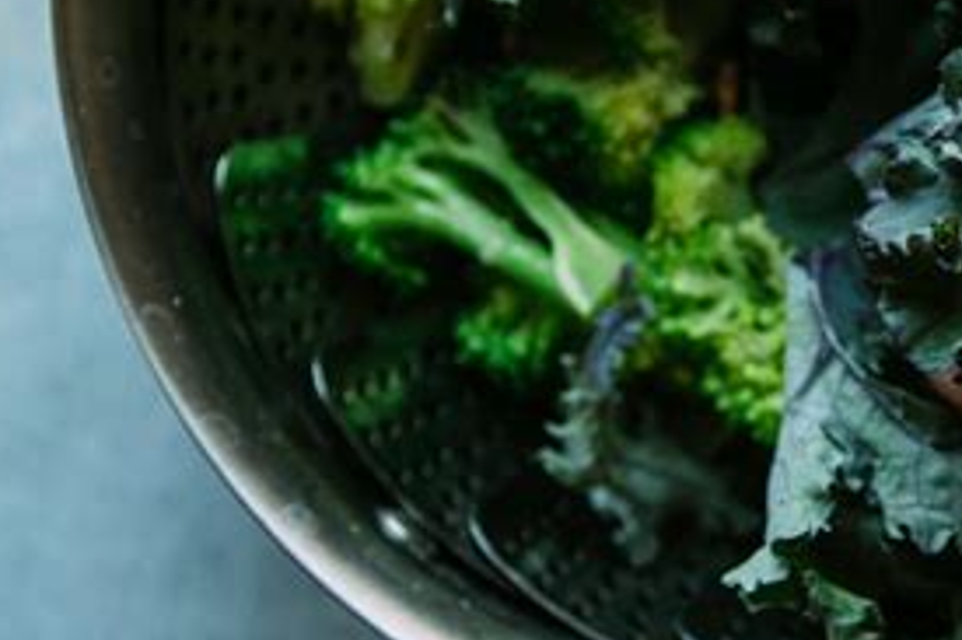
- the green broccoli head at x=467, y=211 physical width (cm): 3.2
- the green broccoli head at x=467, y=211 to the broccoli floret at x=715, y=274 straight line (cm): 4.4
